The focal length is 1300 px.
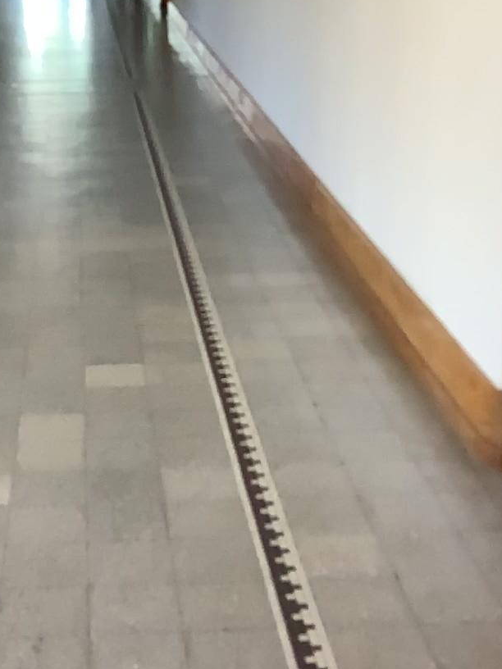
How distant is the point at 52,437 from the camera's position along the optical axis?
3.75 m

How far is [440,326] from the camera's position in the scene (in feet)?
13.5

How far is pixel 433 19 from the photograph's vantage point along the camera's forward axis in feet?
13.1

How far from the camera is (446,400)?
3.91m

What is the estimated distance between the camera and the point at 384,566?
3.09 meters

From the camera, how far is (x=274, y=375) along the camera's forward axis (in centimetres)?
420

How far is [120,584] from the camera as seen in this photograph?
9.80 feet

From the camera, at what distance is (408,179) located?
4364 millimetres

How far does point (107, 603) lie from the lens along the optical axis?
291 centimetres
